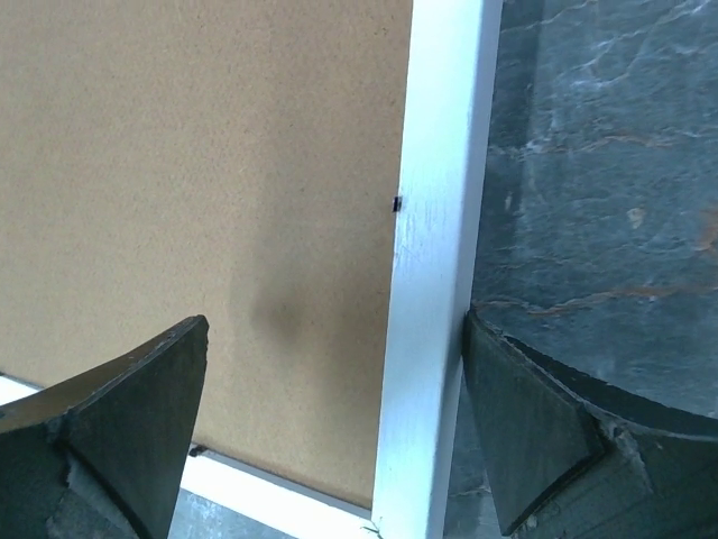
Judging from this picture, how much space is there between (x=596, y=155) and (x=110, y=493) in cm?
13.9

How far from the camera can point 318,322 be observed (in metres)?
0.158

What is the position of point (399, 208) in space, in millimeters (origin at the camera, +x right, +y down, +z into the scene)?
(11, -17, 134)

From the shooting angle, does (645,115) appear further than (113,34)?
No

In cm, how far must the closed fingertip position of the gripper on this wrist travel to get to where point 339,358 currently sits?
1.4

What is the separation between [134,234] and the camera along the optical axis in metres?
0.185

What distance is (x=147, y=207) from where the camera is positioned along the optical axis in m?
0.180

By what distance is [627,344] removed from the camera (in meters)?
0.137

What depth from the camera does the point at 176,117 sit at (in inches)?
6.69

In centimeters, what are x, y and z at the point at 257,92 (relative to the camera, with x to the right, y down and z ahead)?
(-3.3, -5.7, 15.6)

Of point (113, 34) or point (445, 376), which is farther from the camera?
point (113, 34)

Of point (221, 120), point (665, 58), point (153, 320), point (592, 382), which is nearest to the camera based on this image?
point (592, 382)

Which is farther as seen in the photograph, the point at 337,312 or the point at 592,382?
the point at 337,312

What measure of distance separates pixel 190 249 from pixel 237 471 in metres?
0.082

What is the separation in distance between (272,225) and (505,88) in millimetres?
82

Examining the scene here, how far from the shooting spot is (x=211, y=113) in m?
0.164

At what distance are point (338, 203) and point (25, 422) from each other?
0.332 ft

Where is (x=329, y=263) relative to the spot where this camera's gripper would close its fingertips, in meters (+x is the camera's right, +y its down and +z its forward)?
(-0.001, -0.019, 0.004)

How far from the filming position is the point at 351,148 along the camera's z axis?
0.477 ft

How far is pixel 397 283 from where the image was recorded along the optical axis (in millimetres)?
136

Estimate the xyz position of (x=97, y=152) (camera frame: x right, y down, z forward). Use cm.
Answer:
(-10.5, -4.7, 18.8)

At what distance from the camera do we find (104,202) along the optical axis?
190 millimetres

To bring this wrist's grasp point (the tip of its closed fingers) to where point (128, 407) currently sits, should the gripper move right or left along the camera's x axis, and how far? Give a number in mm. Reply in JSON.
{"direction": "left", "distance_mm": 35}

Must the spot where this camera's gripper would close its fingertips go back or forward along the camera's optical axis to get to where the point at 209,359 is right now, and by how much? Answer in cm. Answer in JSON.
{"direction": "forward", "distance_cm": 2.9}

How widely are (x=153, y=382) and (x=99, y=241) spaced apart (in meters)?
0.117

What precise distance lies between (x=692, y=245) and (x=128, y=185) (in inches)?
7.31

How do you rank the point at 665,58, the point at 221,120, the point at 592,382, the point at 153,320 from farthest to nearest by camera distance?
the point at 153,320 → the point at 221,120 → the point at 665,58 → the point at 592,382
